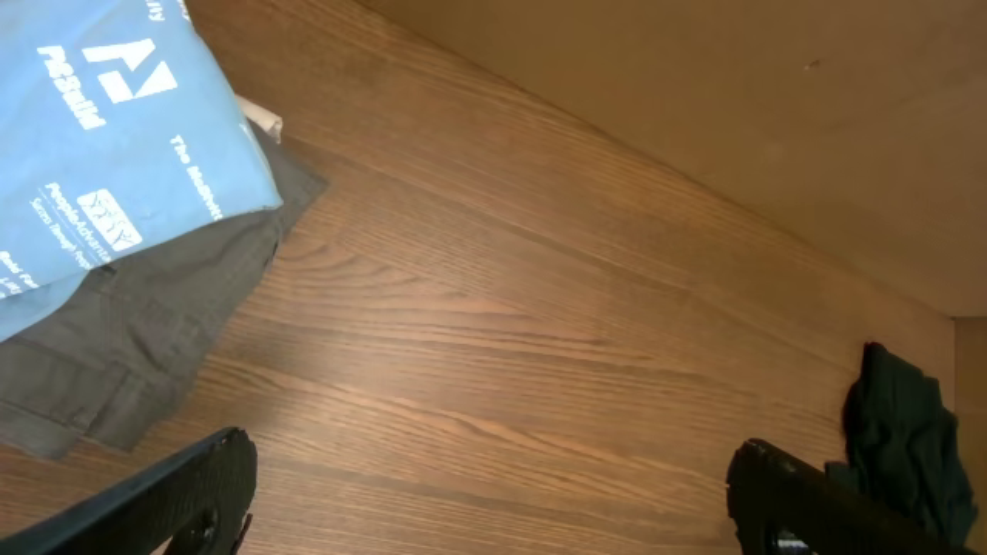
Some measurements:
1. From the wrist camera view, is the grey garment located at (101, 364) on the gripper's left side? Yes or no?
Yes.
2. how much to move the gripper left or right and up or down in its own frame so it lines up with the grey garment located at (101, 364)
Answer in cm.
Left 26.3 centimetres, down 12.4 centimetres.
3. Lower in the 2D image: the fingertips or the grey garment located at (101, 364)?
The fingertips.
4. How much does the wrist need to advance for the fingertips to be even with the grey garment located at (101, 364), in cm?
Roughly 20.0 centimetres.
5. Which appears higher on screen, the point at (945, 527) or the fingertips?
The fingertips.
